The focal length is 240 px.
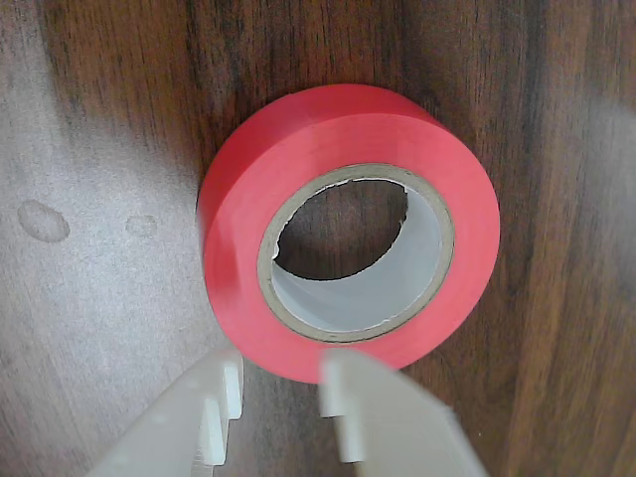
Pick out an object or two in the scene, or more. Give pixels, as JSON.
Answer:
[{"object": "table", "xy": [90, 199]}]

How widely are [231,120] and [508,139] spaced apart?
0.475ft

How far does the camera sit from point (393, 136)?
0.303ft

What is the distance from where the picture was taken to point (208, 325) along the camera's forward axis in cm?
14.0

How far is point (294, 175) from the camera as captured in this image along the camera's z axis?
0.090m

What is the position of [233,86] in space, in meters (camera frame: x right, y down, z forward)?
(-0.034, -0.065, 0.105)

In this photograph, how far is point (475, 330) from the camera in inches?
6.70

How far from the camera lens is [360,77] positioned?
111mm

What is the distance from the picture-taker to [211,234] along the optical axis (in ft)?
0.303

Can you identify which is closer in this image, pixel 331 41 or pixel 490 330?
pixel 331 41

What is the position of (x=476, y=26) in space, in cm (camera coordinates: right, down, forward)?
(7.8, -9.9, 11.3)

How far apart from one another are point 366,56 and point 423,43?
2.8 cm

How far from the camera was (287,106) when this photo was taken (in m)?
0.098

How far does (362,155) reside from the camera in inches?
3.65

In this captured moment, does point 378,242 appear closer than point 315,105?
No

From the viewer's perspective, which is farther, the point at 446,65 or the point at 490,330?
the point at 490,330

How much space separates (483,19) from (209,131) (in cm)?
13.8

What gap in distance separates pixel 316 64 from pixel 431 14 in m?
0.057
